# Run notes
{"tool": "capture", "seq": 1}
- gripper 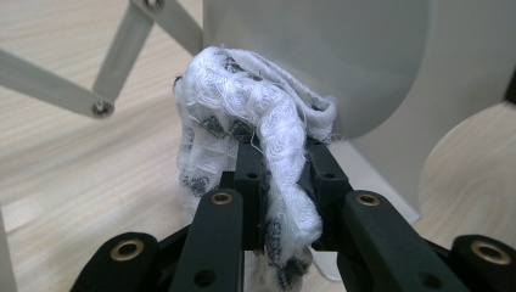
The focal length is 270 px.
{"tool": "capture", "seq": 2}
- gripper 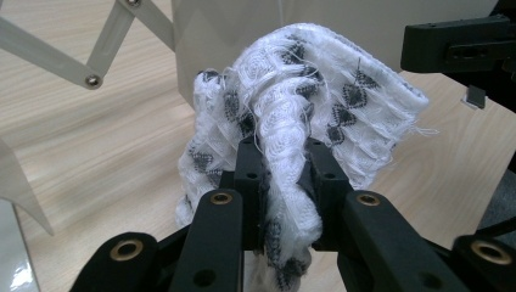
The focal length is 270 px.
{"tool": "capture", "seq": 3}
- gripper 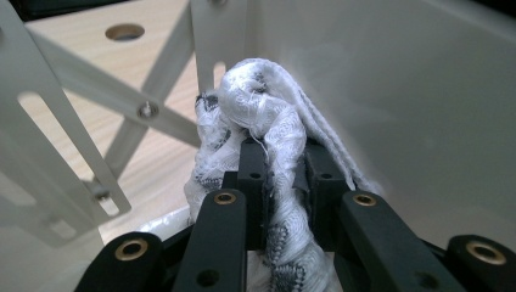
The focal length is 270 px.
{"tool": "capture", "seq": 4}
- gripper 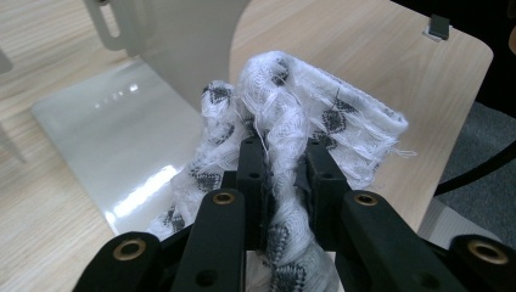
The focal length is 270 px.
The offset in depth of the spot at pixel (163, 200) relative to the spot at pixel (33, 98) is -32 mm.
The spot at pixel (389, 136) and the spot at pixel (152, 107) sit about 155 mm from each other.
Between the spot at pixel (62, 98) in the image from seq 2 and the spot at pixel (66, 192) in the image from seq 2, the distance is 104 mm.
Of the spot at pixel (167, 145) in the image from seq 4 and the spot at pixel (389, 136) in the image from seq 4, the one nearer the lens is the spot at pixel (389, 136) in the image from seq 4.
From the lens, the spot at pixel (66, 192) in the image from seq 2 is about 179 mm away.
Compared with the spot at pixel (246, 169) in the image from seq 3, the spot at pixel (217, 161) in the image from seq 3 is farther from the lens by 23 mm.
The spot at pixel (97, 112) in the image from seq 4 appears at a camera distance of 182 mm.
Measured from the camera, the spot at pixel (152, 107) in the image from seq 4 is 189 mm away.
